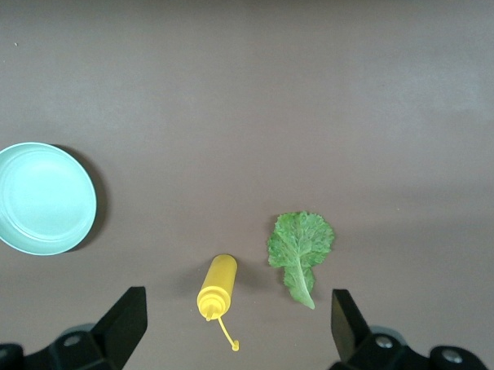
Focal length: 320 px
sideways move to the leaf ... Right 7.9 centimetres.
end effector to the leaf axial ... 37.9 centimetres.
